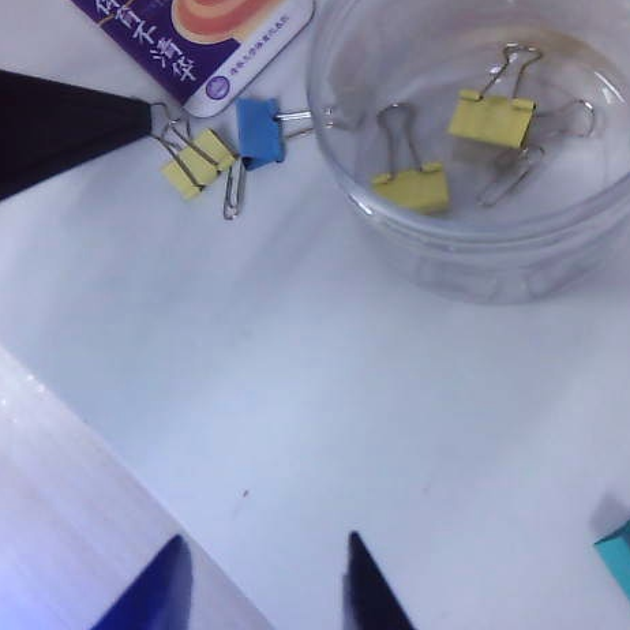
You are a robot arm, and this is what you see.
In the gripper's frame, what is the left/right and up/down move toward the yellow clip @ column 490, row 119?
6.0 cm right, 2.4 cm up.
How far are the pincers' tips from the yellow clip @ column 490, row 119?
Approx. 16.3 cm.
